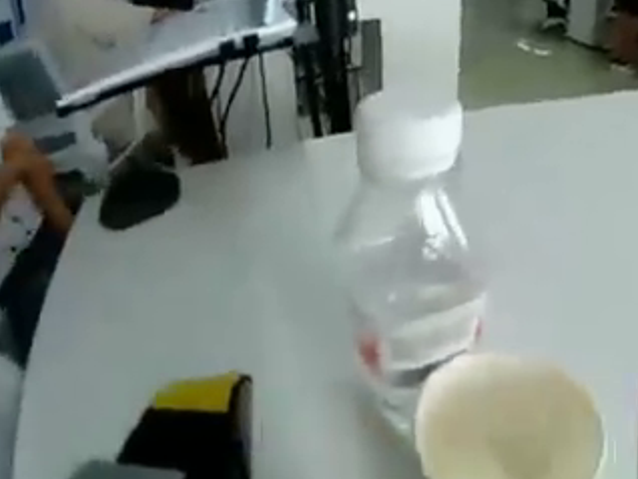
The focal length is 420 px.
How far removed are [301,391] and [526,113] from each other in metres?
0.450

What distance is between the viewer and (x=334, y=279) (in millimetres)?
315

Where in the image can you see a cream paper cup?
(506, 437)

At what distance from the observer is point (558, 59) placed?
2669mm

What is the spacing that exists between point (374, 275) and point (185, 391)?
73mm

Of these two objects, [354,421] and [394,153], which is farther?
[354,421]

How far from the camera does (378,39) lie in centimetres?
166.8

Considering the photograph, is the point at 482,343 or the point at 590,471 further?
the point at 482,343

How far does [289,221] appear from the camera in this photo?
378 mm

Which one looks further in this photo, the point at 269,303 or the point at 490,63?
the point at 490,63

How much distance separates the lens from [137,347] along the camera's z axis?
29.1 centimetres

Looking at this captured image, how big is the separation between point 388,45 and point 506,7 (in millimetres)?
3415

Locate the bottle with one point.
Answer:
(414,265)

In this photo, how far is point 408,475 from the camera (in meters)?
0.194

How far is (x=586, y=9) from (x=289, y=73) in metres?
2.952

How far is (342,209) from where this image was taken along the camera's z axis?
0.379 m

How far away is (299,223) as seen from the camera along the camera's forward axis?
1.225 ft

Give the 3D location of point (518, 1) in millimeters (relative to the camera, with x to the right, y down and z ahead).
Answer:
(2137, -2742, 3816)

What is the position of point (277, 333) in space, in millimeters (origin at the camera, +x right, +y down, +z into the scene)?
(-30, 64, 285)
